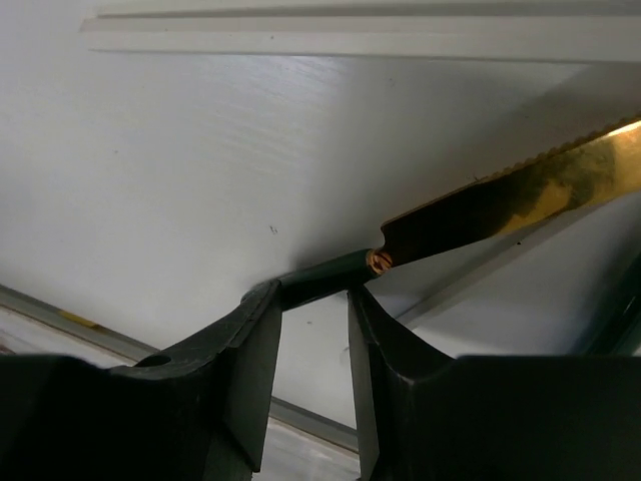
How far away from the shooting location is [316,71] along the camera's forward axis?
0.090 m

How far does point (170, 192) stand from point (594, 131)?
129 millimetres

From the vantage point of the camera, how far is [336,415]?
0.905 feet

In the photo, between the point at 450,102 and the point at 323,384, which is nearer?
the point at 450,102

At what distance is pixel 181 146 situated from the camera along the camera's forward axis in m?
0.123

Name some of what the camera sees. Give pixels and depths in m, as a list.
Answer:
- gold serrated knife (511, 195): 0.092 m

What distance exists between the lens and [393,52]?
0.265ft

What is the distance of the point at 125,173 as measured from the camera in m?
0.144

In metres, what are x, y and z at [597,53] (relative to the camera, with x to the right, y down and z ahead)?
(0.048, -0.033, 0.069)

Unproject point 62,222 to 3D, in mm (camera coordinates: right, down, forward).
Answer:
(-132, -7, 192)

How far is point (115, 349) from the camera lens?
33.6 centimetres

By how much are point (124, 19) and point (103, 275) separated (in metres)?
0.169

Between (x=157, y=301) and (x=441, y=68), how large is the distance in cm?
20.3

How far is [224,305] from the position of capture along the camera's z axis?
19.9 cm

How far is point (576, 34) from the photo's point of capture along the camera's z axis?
68 millimetres

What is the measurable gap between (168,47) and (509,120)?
0.083 meters

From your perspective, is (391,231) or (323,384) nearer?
(391,231)

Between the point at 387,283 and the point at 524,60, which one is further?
the point at 387,283
